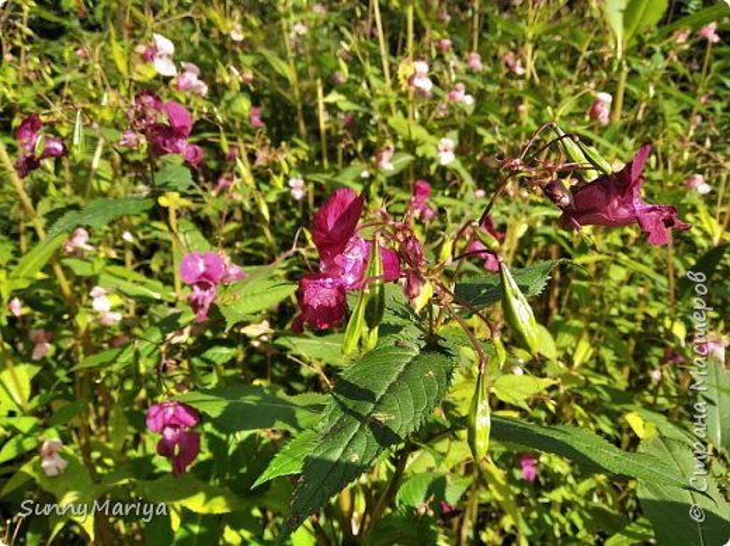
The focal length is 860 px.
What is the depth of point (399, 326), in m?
0.256
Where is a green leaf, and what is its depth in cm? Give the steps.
Location: (586, 451)
Opposite edges: (492, 423), (685, 482)
Apparent span = sqrt((685 - 492)**2 + (482 - 423)**2) = 202 px
Actual span ~ 5.6 cm
Depth = focal length * actual span / apparent span = 860 * 5.6 / 202 = 23.8 cm
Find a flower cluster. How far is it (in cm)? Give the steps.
Location: (337, 263)
Opposite edges: (319, 329), (355, 194)
Apparent span = sqrt((355 - 319)**2 + (329 - 194)**2) = 140 px
Actual span ~ 3.9 cm
Depth = focal length * actual span / apparent span = 860 * 3.9 / 140 = 24.0 cm
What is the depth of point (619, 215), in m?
0.234
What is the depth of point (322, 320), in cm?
24.2
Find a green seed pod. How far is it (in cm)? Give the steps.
Location: (518, 312)
Opposite edges: (500, 261), (534, 354)
Apparent span = sqrt((534 - 500)**2 + (354 - 261)**2) = 99 px
Actual span ~ 2.5 cm
Depth = focal length * actual span / apparent span = 860 * 2.5 / 99 = 21.7 cm
